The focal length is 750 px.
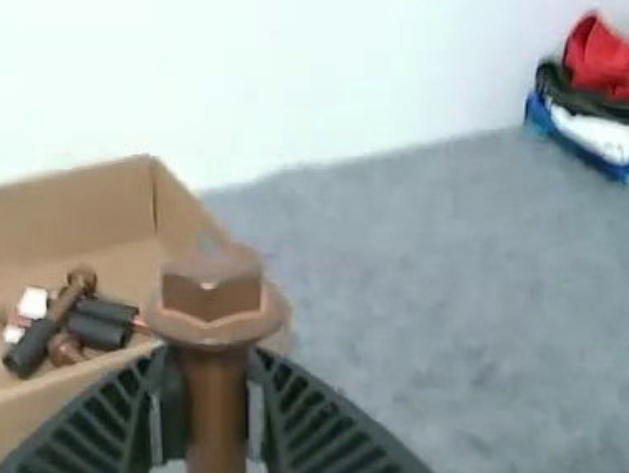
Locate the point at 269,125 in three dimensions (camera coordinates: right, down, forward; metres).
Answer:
(-0.037, -0.092, 0.621)

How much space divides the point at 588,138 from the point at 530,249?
0.17 metres

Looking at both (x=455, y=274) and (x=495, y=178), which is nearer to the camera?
(x=455, y=274)

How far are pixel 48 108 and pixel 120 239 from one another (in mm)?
105

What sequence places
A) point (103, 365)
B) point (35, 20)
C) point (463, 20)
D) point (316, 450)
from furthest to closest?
point (463, 20)
point (35, 20)
point (103, 365)
point (316, 450)

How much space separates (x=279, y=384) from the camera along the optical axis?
0.12 metres

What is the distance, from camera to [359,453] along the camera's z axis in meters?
0.10

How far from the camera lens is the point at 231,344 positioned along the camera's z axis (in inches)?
4.29

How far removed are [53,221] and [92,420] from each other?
420 millimetres

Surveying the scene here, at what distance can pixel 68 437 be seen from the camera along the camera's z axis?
0.10 metres

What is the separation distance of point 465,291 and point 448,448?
0.15m

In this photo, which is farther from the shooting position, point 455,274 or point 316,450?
point 455,274

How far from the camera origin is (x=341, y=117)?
655mm

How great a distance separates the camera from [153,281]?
50.3cm

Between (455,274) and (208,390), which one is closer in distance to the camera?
(208,390)

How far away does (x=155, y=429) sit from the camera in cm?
11.0

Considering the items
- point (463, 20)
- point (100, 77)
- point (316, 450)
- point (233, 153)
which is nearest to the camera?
point (316, 450)

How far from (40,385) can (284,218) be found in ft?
0.95

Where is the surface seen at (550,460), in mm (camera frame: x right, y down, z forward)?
(126, 120, 414)

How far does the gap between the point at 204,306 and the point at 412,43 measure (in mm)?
585

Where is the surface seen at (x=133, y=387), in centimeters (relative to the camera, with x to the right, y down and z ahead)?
(-2.9, 2.4, 11.7)

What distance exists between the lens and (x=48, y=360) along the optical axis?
0.43 meters

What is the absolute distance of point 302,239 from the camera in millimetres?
566
